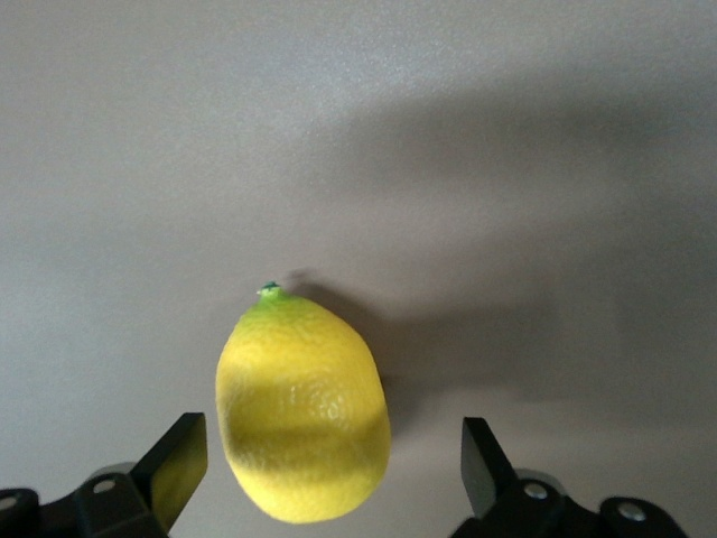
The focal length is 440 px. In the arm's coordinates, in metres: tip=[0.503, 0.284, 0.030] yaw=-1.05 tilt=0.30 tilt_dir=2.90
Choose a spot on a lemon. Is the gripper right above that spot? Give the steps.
Lemon: pixel (303, 405)
Where the gripper would land: (334, 438)
Gap right in the image ≈ -0.003 m
Gap up in the image ≈ 0.026 m
Image right, in the arm's axes = (cos(yaw), sin(yaw)) = (cos(-1.05), sin(-1.05)) = (0.498, -0.867)
Image up, in the arm's axes = (-sin(yaw), cos(yaw)) = (0.867, 0.498)
Move = gap right × image right + gap up × image up = -0.003 × (0.498, -0.867) + 0.026 × (0.867, 0.498) = (0.021, 0.016) m
Goal = tip + move = (0.503, 0.284) + (0.021, 0.016) = (0.524, 0.300) m
Distance to move = √(0.021² + 0.016²) = 0.026 m
Lined up (within 0.02 m)? 0.026 ≥ 0.02, so no
